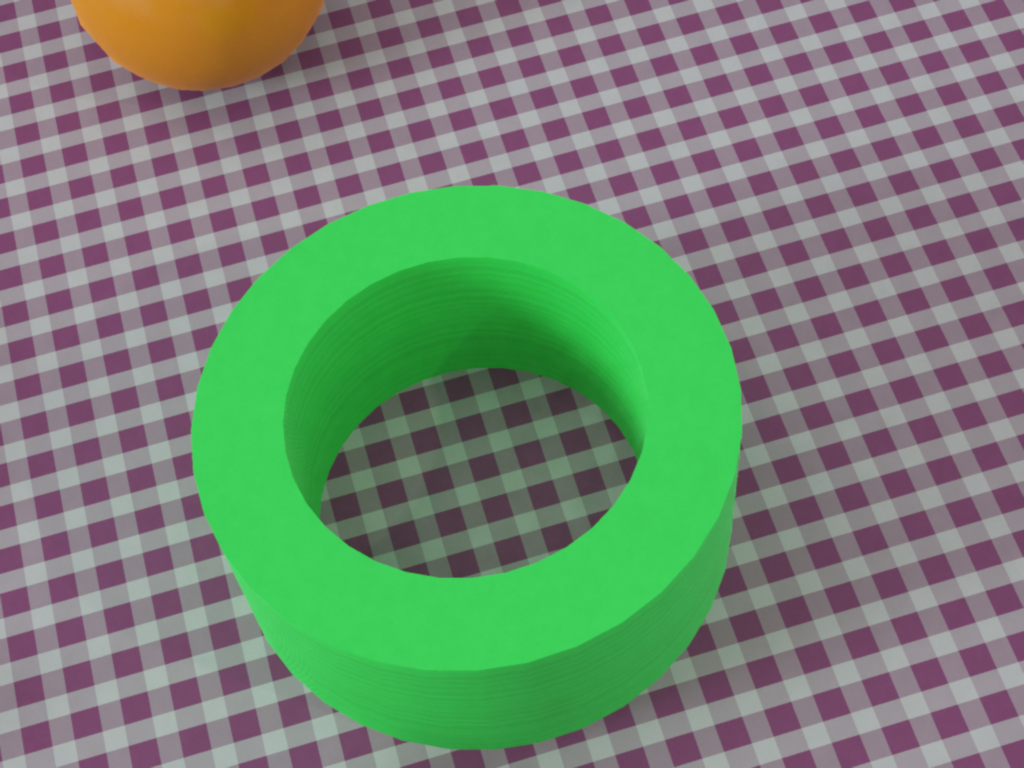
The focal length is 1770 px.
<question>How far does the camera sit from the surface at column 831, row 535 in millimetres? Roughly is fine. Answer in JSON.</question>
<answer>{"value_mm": 400}</answer>
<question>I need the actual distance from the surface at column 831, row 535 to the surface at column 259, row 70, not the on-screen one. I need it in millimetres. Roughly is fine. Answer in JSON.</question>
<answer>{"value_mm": 187}</answer>
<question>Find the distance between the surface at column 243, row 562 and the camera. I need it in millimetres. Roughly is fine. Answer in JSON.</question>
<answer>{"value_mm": 353}</answer>
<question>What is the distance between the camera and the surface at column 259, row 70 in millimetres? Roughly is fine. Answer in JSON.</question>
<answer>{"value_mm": 454}</answer>
